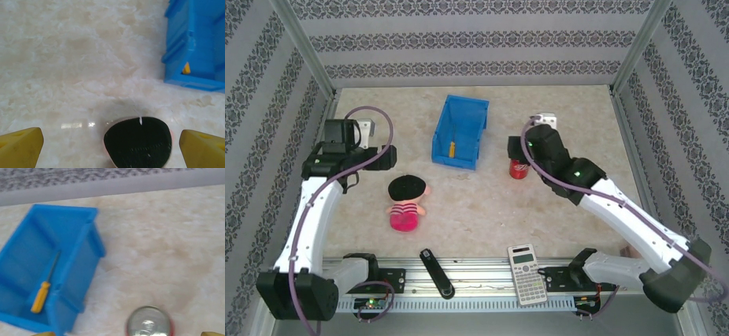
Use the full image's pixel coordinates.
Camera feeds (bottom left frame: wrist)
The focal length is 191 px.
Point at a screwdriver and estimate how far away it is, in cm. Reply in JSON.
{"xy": [41, 295], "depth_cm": 39.4}
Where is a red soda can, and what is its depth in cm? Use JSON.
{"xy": [149, 332], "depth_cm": 23.5}
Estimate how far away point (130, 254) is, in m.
0.437
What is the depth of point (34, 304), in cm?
38.3
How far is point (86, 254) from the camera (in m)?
0.368
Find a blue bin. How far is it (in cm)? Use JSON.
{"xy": [76, 256], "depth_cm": 32.0}
